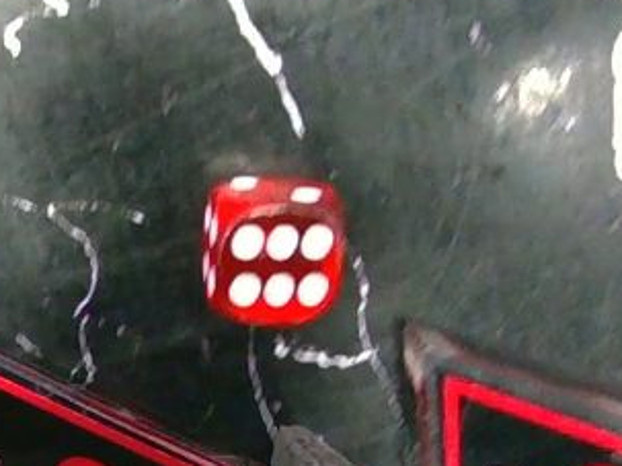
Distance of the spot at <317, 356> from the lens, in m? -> Close to 0.148 m.
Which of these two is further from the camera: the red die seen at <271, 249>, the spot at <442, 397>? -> It's the spot at <442, 397>.
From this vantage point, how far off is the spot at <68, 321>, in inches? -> Somewhere near 5.4 in.
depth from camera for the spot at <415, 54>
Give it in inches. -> It's roughly 5.4 in from the lens.
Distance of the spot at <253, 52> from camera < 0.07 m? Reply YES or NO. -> NO
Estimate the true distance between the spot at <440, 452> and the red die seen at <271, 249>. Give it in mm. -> 52 mm or so.
